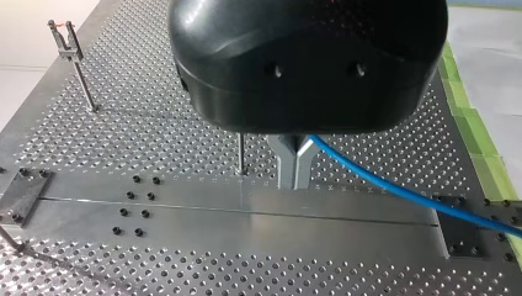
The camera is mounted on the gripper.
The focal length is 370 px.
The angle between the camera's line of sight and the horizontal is 47°.
